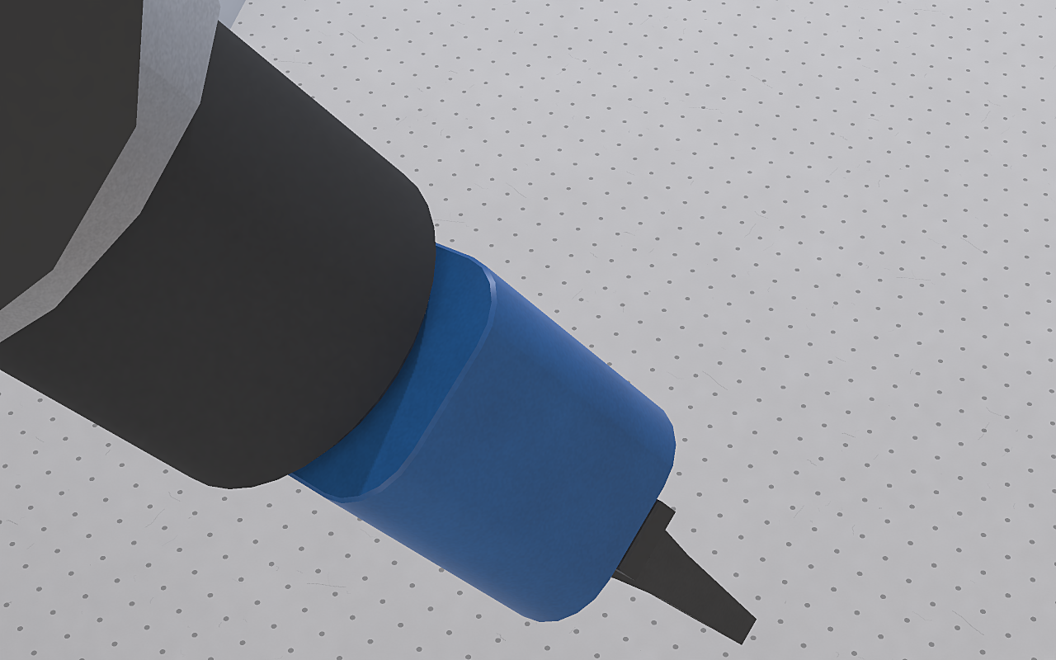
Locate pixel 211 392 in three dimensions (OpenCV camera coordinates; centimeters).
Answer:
(-5.0, 1.0, 27.6)

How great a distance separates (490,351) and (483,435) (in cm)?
1.5

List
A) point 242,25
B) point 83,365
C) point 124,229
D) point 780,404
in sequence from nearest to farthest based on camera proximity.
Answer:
1. point 124,229
2. point 83,365
3. point 780,404
4. point 242,25

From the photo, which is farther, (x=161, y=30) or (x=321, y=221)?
(x=321, y=221)

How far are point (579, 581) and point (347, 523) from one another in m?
0.406

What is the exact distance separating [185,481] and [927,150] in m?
0.410

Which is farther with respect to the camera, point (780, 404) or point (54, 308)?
point (780, 404)

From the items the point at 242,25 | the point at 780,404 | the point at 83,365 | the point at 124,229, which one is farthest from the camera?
the point at 242,25

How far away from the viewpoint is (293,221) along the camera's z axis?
27.2 cm

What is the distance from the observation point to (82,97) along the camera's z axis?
0.215 meters

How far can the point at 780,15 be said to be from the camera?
3.183 feet

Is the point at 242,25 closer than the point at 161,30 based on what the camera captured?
No

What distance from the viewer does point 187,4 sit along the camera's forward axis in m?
0.252

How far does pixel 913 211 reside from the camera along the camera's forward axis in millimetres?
852

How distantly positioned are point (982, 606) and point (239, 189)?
0.493 meters

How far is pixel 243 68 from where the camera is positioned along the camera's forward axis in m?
0.272

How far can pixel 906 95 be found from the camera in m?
0.918

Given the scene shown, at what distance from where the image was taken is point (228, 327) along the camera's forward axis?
0.269 meters

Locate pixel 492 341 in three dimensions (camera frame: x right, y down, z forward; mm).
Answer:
(-6, 2, 289)

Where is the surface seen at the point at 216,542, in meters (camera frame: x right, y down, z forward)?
(-0.126, 0.086, 0.708)

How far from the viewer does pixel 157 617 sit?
68.2 centimetres

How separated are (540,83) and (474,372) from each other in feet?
2.143

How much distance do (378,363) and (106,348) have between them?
4.6cm
